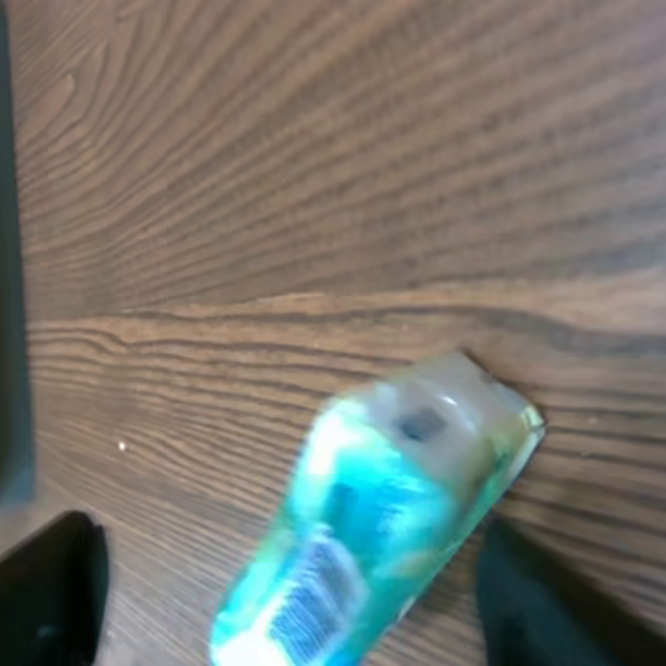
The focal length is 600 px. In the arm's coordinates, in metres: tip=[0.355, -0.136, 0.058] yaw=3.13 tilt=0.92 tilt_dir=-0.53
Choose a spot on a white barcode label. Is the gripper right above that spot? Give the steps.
White barcode label: pixel (311, 613)
Going straight down, the gripper lands at: (340, 526)
Offset right in the picture ≈ -0.007 m
Offset up in the picture ≈ -0.018 m
Picture right, in the arm's axes = (cos(yaw), sin(yaw)) = (cos(3.13), sin(3.13)) = (-1.000, 0.012)
Picture up, in the arm's axes = (-sin(yaw), cos(yaw)) = (-0.012, -1.000)
Move = offset right × picture right + offset up × picture up = -0.007 × (-1.000, 0.012) + (-0.018) × (-0.012, -1.000) = (0.007, 0.018) m
New position = tip + move = (0.355, -0.136) + (0.007, 0.018) = (0.362, -0.118) m
Distance to move = √(0.007² + 0.018²) = 0.019 m
Lined up (within 0.02 m)? 0.019 < 0.02, so yes
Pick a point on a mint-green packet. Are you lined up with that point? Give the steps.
Mint-green packet: pixel (422, 441)
Going straight down, the gripper lands at: (340, 526)
Offset right in the picture ≈ 0.010 m
Offset up in the picture ≈ 0.016 m
Picture right, in the arm's axes = (cos(yaw), sin(yaw)) = (cos(3.13), sin(3.13)) = (-1.000, 0.012)
Picture up, in the arm's axes = (-sin(yaw), cos(yaw)) = (-0.012, -1.000)
Move = offset right × picture right + offset up × picture up = 0.010 × (-1.000, 0.012) + 0.016 × (-0.012, -1.000) = (-0.010, -0.016) m
New position = tip + move = (0.355, -0.136) + (-0.010, -0.016) = (0.345, -0.152) m
Distance to move = √((-0.010)² + (-0.016)²) = 0.019 m
Lined up (within 0.02 m)? 0.019 < 0.02, so yes
